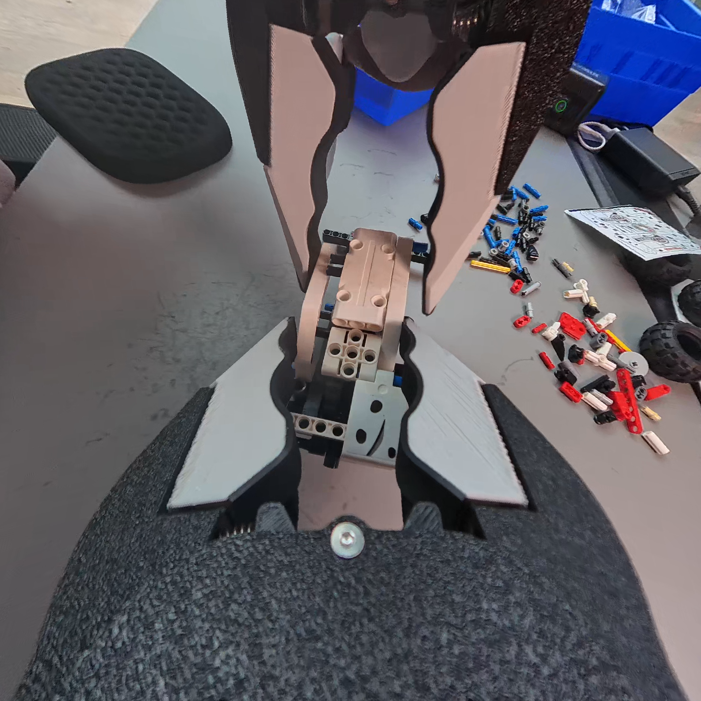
Euclidean distance point (42, 630) to the paper sheet at (633, 231): 53.6 cm.
spatial distance the grey spotted panel at (373, 425) to the power adapter at (648, 159): 53.0 cm.
estimated depth of the grey spotted panel at (373, 425): 12.2 cm.
point (447, 467)–the grey table at (152, 341) distance: 21.0 cm.
